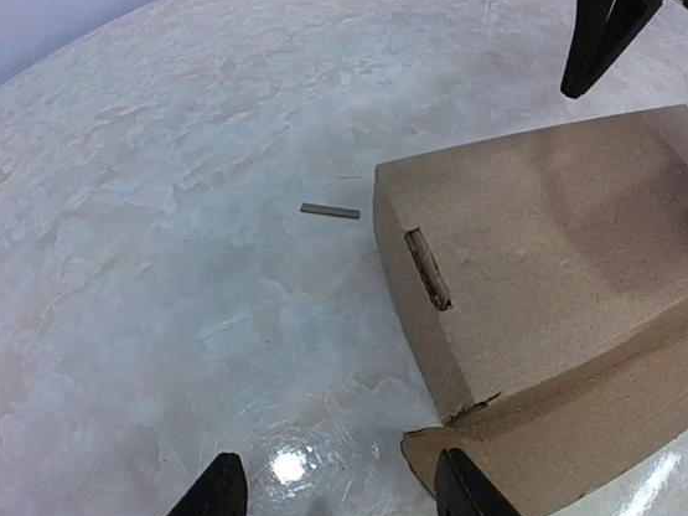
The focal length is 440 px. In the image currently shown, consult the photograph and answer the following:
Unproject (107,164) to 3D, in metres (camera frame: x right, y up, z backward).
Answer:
(-0.155, 0.061, -0.254)

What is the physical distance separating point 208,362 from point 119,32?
1.227ft

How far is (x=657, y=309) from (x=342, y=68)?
0.820ft

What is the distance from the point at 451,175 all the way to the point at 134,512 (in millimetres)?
183

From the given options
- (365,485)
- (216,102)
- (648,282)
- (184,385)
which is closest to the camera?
(648,282)

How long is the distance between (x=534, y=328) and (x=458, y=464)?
0.06 meters

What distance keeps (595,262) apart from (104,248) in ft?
0.76

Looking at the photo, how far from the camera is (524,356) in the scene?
122 mm

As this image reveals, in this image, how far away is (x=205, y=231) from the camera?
21.8cm

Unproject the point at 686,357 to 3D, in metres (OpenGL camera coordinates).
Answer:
(0.159, -0.046, -0.157)

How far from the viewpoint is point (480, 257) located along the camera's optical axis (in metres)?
0.14

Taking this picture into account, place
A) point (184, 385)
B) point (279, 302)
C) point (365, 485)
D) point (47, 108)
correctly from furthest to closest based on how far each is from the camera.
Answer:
point (47, 108) > point (279, 302) > point (184, 385) > point (365, 485)

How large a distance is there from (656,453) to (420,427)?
108 millimetres

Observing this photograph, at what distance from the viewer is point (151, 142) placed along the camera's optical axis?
262 mm

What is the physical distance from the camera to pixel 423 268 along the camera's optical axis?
13.8cm

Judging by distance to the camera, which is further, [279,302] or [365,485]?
[279,302]

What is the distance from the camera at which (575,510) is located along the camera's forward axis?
13.6cm

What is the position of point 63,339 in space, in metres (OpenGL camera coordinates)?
(-0.141, -0.041, -0.187)

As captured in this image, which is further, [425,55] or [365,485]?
[425,55]

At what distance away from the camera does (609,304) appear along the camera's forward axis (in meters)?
0.13

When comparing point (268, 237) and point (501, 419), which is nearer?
point (501, 419)

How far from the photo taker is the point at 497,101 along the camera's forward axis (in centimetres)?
26.4

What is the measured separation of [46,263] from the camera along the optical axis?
0.21m
